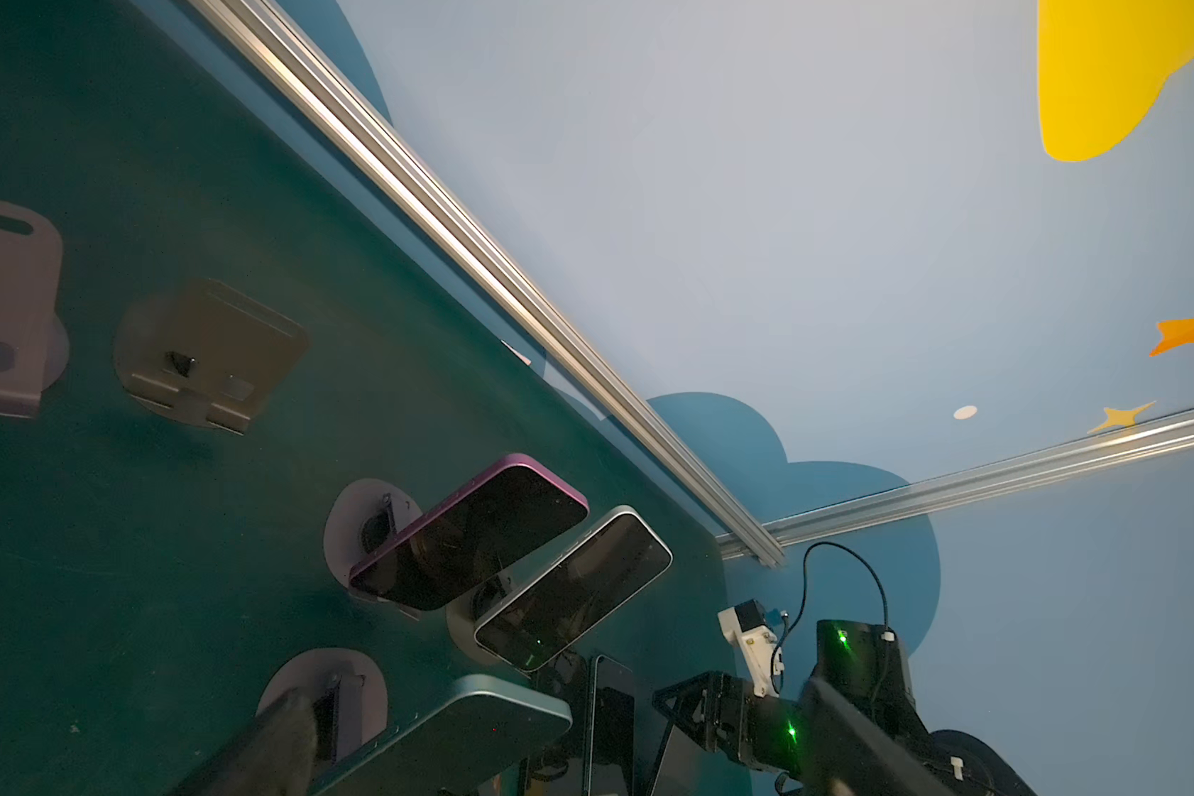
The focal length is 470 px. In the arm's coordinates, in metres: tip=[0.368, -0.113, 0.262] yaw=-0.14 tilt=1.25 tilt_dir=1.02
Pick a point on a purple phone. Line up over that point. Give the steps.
Purple phone: at (515, 508)
Going straight down, the gripper lands at: (145, 755)
Error right in the image ≈ 0.089 m
Error up in the image ≈ 0.105 m
Image right, in the arm's axes = (cos(yaw), sin(yaw)) = (cos(-0.14), sin(-0.14)) = (0.990, -0.140)
Image up, in the arm's axes = (-sin(yaw), cos(yaw)) = (0.140, 0.990)
Move = error right · image right + error up · image up = 0.089 · (0.990, -0.140) + 0.105 · (0.140, 0.990) = (0.103, 0.091) m
Target = tip + move = (0.368, -0.113) + (0.103, 0.091) = (0.471, -0.022) m
Distance to move = √(0.103² + 0.091²) = 0.137 m
Lined up already (within 0.02 m)? 0.137 ≥ 0.02, so no
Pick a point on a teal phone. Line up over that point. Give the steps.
Teal phone: at (490, 721)
Going straight down, the gripper lands at: (145, 755)
Error right in the image ≈ 0.075 m
Error up in the image ≈ 0.010 m
Image right, in the arm's axes = (cos(yaw), sin(yaw)) = (cos(-0.14), sin(-0.14)) = (0.990, -0.140)
Image up, in the arm's axes = (-sin(yaw), cos(yaw)) = (0.140, 0.990)
Move = error right · image right + error up · image up = 0.075 · (0.990, -0.140) + 0.010 · (0.140, 0.990) = (0.076, -0.001) m
Target = tip + move = (0.368, -0.113) + (0.076, -0.001) = (0.444, -0.114) m
Distance to move = √(0.076² + (-0.001)²) = 0.076 m
Lined up already (within 0.02 m)? 0.076 ≥ 0.02, so no
